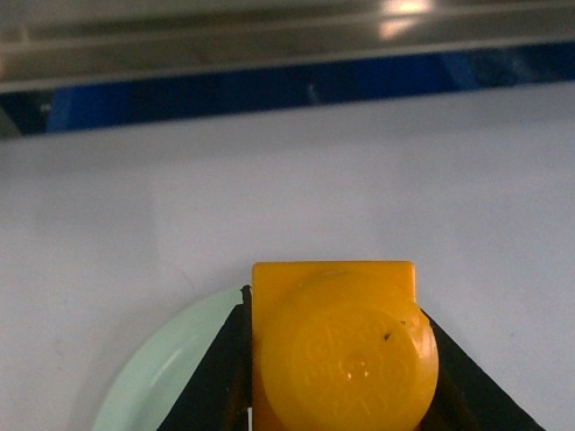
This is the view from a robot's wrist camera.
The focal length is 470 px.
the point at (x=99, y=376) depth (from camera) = 23cm.
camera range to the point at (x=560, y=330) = 25cm.
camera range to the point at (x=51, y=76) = 21cm.
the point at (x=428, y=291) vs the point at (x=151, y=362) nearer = The point at (x=151, y=362).
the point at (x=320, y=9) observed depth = 21cm.
